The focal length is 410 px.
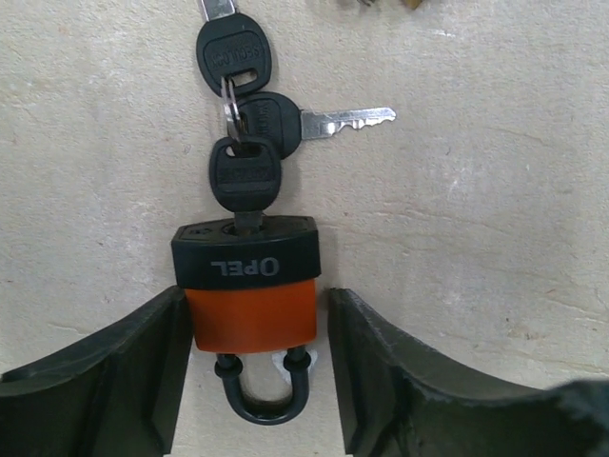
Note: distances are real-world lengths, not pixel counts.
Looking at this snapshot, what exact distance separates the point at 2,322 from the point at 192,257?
8.8cm

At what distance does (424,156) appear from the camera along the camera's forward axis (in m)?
0.141

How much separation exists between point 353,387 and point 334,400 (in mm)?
64

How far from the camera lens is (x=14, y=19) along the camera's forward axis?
123 mm

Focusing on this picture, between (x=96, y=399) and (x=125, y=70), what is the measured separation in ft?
0.336

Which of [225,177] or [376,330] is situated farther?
[225,177]

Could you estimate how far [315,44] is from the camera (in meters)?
0.130

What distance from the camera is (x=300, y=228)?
0.427 feet

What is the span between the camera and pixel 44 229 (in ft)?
0.460

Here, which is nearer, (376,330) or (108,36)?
(376,330)

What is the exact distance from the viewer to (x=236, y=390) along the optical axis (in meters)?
0.155

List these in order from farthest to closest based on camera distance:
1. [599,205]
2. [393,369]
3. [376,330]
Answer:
[599,205] → [376,330] → [393,369]

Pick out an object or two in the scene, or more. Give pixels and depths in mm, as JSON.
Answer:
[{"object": "table", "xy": [17, 190], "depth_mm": 136}]

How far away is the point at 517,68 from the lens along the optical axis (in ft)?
0.445

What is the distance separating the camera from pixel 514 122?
0.140m

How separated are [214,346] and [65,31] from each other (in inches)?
4.35

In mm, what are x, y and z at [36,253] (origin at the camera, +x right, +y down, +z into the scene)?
(-97, 9, 142)

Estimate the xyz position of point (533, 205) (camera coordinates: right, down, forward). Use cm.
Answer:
(8.0, -0.8, 14.8)
